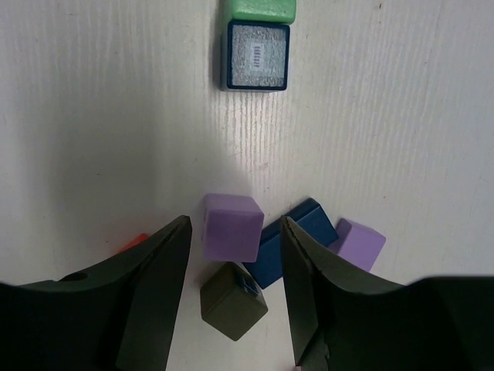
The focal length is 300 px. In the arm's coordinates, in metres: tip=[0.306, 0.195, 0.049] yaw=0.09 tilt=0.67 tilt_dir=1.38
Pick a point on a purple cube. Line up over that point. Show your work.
Purple cube: pixel (234, 222)
Where the gripper would land: (231, 217)
Offset right in the image ≈ 0.002 m
Offset up in the image ≈ -0.003 m
Image right, in the arm's axes = (cos(yaw), sin(yaw)) = (cos(0.09), sin(0.09)) = (0.996, 0.090)
Image up, in the arm's axes = (-sin(yaw), cos(yaw)) = (-0.090, 0.996)
Move = offset right · image right + offset up · image up = 0.002 · (0.996, 0.090) + (-0.003) · (-0.090, 0.996) = (0.002, -0.003) m
Target = tip + move = (0.306, 0.195) + (0.002, -0.003) = (0.308, 0.192) m
Length of the move = √(0.002² + (-0.003)²) = 0.004 m
Lined up before the move (within 0.02 m)? 0.004 < 0.02, so yes
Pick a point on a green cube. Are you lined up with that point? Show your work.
Green cube: pixel (234, 305)
Where the gripper would land: (231, 217)
Offset right in the image ≈ 0.002 m
Offset up in the image ≈ -0.054 m
Image right, in the arm's axes = (cos(yaw), sin(yaw)) = (cos(0.09), sin(0.09)) = (0.996, 0.090)
Image up, in the arm's axes = (-sin(yaw), cos(yaw)) = (-0.090, 0.996)
Move = offset right · image right + offset up · image up = 0.002 · (0.996, 0.090) + (-0.054) · (-0.090, 0.996) = (0.007, -0.054) m
Target = tip + move = (0.306, 0.195) + (0.007, -0.054) = (0.313, 0.141) m
Length of the move = √(0.007² + (-0.054)²) = 0.054 m
Lined up (within 0.02 m)? 0.054 ≥ 0.02, so no
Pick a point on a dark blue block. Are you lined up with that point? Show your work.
Dark blue block: pixel (309, 216)
Where the gripper would land: (231, 217)
Offset right in the image ≈ 0.052 m
Offset up in the image ≈ -0.008 m
Image right, in the arm's axes = (cos(yaw), sin(yaw)) = (cos(0.09), sin(0.09)) = (0.996, 0.090)
Image up, in the arm's axes = (-sin(yaw), cos(yaw)) = (-0.090, 0.996)
Move = offset right · image right + offset up · image up = 0.052 · (0.996, 0.090) + (-0.008) · (-0.090, 0.996) = (0.053, -0.003) m
Target = tip + move = (0.306, 0.195) + (0.053, -0.003) = (0.359, 0.192) m
Length of the move = √(0.053² + (-0.003)²) = 0.053 m
Lined up (within 0.02 m)? 0.053 ≥ 0.02, so no
